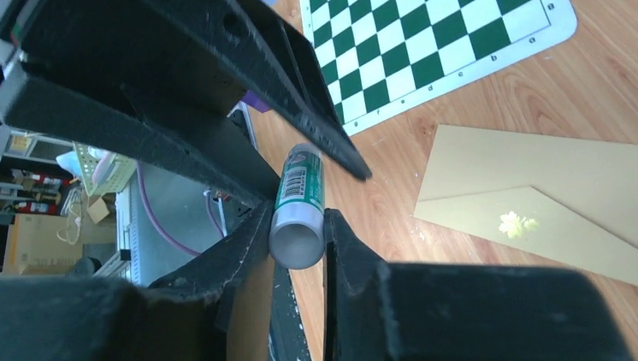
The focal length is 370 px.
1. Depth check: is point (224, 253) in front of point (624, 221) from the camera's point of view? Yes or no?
yes
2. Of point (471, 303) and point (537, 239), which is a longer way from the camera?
point (537, 239)
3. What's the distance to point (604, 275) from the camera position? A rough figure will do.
approximately 0.30 metres
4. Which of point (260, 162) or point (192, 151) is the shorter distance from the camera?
point (192, 151)
